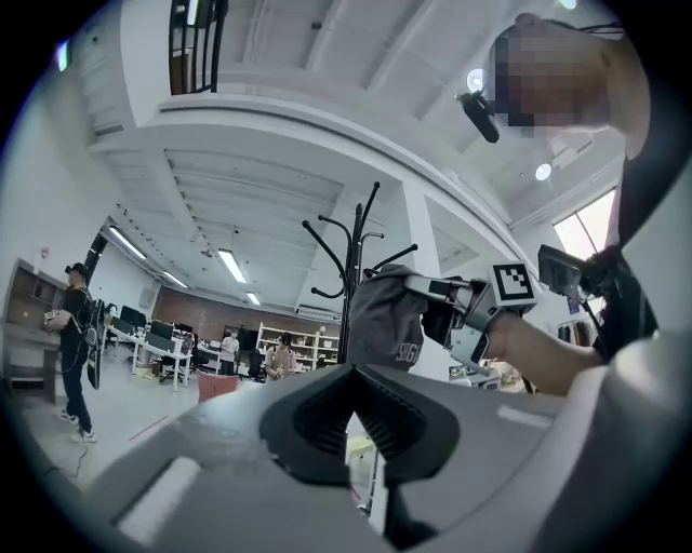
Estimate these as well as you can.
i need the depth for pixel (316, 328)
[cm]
That's 454.5 cm.

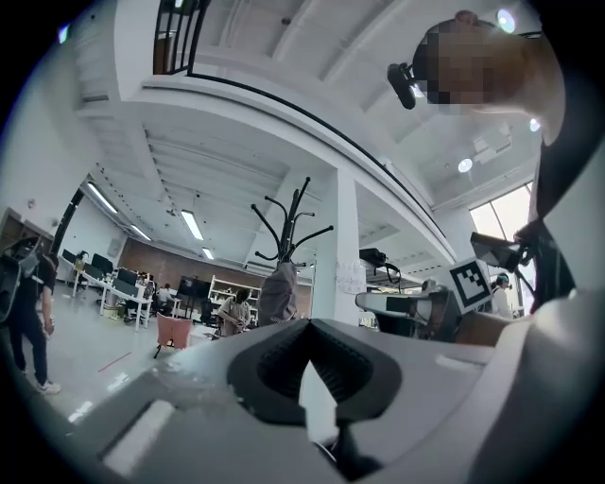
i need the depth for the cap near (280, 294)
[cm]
That's 41.4 cm.

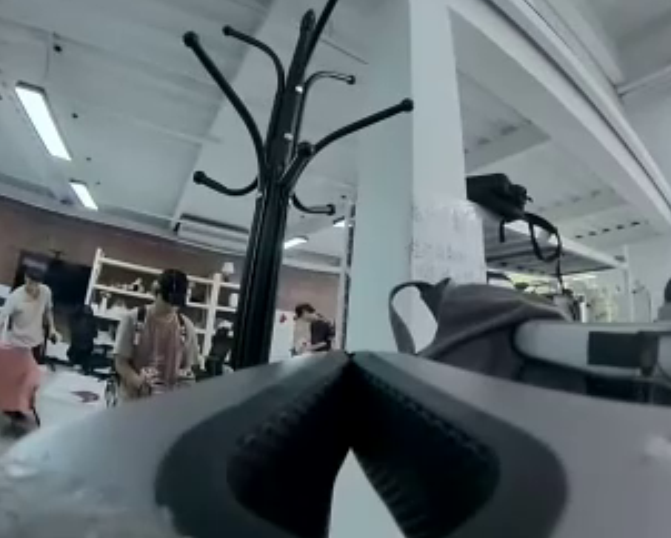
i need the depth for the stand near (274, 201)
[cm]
That's 46.7 cm.

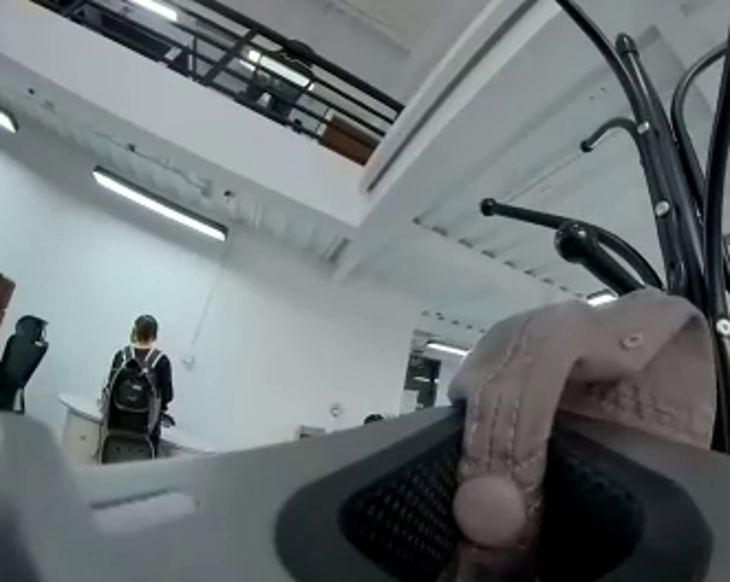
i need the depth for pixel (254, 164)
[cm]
That's 212.2 cm.

